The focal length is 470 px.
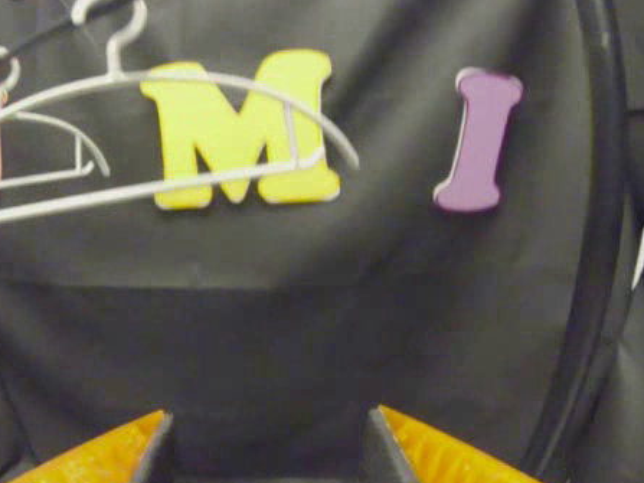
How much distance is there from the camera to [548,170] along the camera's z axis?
799 millimetres

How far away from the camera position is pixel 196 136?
787 millimetres

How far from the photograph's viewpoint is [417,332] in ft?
2.955

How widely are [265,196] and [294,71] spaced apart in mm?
261

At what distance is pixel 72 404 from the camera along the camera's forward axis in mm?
875

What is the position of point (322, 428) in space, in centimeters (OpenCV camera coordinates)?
(0.9, 48.2, 97.7)

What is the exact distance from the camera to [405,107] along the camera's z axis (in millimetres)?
778

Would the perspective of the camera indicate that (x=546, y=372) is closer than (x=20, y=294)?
No

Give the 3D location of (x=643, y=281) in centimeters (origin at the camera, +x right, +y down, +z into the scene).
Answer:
(64.4, 9.1, 75.7)

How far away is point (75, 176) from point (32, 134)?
0.157 m

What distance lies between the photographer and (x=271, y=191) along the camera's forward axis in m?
0.812

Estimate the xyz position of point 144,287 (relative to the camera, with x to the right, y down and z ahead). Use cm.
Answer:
(-33.3, 10.0, 82.7)

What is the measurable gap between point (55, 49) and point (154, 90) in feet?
0.920

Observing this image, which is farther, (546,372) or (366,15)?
(546,372)

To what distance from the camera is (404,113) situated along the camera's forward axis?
78.0 cm

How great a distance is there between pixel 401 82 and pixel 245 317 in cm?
57.2

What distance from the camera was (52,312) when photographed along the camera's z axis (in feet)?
2.642

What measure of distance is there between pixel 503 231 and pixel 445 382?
385 millimetres

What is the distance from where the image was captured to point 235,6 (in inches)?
29.40

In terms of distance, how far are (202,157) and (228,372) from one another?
49.0 centimetres
